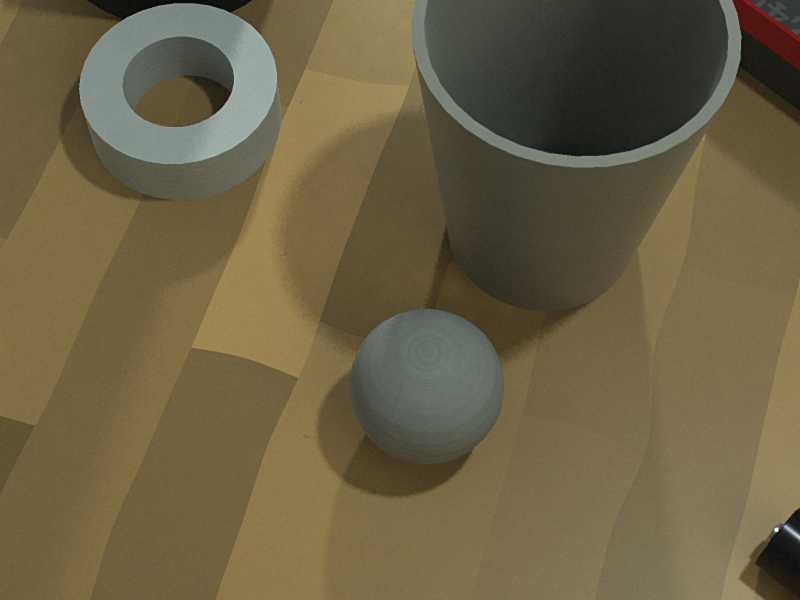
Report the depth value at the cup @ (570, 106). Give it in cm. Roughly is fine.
42
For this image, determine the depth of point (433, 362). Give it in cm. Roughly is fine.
37
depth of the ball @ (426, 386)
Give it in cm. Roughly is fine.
37
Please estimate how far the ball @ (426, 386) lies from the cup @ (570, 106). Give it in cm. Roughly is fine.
10
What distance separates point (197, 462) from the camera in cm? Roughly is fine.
40
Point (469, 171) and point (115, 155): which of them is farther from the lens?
point (115, 155)
